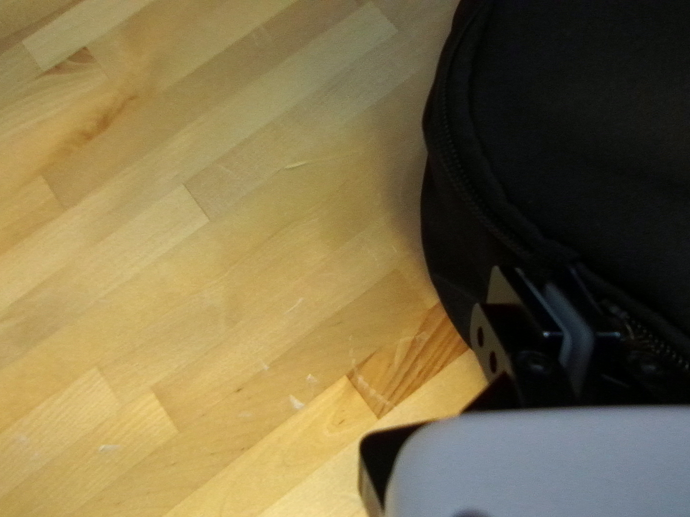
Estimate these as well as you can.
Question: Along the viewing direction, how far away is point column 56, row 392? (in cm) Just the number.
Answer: 25.9

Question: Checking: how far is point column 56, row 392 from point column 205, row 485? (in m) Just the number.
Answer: 0.094

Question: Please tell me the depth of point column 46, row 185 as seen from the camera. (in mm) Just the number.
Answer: 285

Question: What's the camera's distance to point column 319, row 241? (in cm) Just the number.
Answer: 27.7

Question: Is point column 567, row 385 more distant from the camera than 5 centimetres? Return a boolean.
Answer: true

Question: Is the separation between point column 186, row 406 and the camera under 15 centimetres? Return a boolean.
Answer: false

